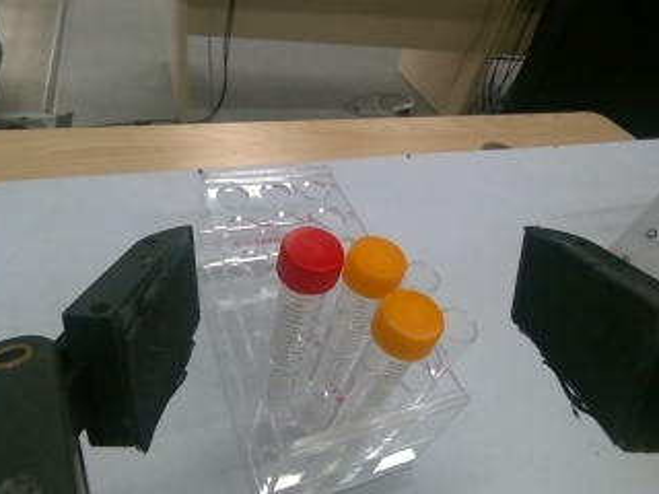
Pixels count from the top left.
Determine whether the spot at (530, 326) or the spot at (318, 474) is closer to the camera. It's the spot at (530, 326).
Which is closest to the camera between the spot at (103, 468) and the spot at (48, 200)? The spot at (103, 468), I think.
Which one is farther, camera-wise: the spot at (141, 77) or the spot at (318, 23)? The spot at (141, 77), it's more distant.
80 millimetres — is the spot at (367, 241) closer than that to the camera? No.
How much is the distance from the spot at (141, 77) to the spot at (48, 200)? Approximately 1719 millimetres.
